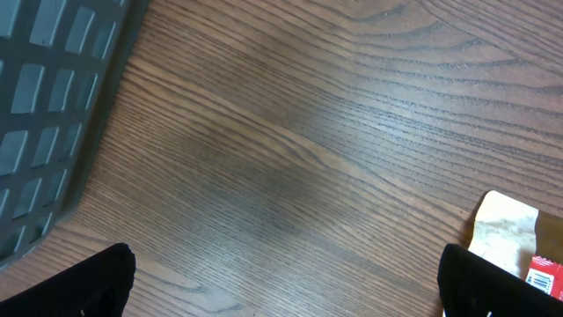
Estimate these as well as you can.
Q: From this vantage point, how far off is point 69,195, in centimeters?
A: I'd estimate 24.3 cm.
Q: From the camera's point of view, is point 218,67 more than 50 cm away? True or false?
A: false
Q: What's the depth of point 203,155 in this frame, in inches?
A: It's 9.6 in away.
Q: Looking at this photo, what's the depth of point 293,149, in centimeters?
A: Roughly 23.7 cm from the viewpoint.
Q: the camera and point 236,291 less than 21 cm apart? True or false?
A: false
